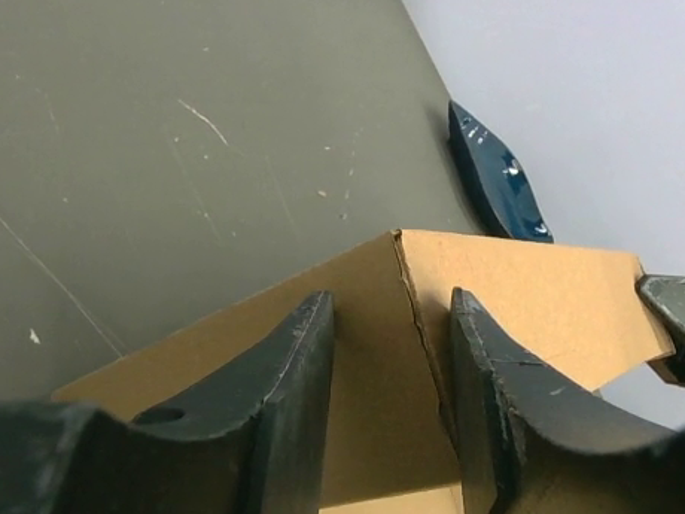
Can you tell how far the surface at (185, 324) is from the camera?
about 31.0 centimeters
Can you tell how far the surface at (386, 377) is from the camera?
about 13.8 centimeters
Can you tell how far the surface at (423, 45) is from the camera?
about 73.1 centimeters
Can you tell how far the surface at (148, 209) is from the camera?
about 32.1 centimeters
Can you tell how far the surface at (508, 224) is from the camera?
about 66.1 centimeters
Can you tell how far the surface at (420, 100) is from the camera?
about 65.1 centimeters
